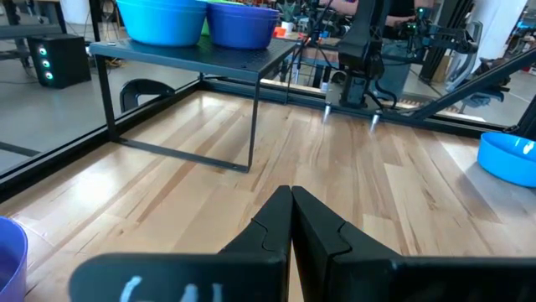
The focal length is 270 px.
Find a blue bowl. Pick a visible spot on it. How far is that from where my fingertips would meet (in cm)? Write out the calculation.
Where the fingertips would meet: pixel (295, 201), depth ≈ 11.0 cm
Blue bowl: pixel (159, 26), depth ≈ 35.1 cm
Ahead = object depth - fingertip depth = 35.1 - 11.0 = 24.1 cm
Right of the fingertips ≈ -15.4 cm
Down from the fingertips ≈ -18.5 cm
Distance = √(ahead² + right² + down²) = √(24.1² + (-15.4)² + (-18.5)²) = 34.1 cm
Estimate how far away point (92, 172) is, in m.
0.333
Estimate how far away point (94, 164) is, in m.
0.347
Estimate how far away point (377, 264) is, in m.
0.042
